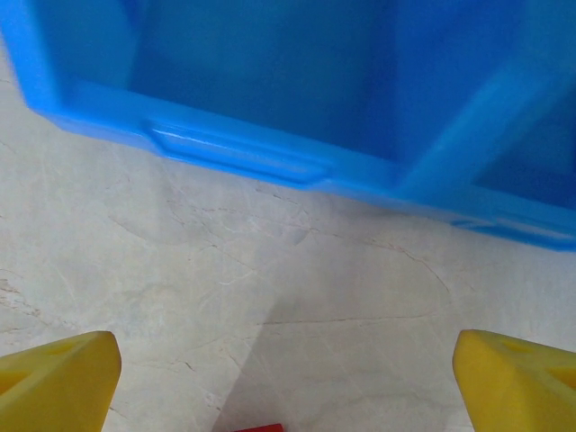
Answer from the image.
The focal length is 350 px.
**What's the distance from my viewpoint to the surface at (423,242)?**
About 21.1 cm from the camera.

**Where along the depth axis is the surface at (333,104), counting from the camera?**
Estimated at 20.1 cm.

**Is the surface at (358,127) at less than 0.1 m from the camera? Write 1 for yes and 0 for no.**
0

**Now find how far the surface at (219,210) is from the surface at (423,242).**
About 12.2 cm apart.

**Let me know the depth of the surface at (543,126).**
Approximately 22.9 cm.

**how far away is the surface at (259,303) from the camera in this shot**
The surface at (259,303) sits about 18.9 cm away.

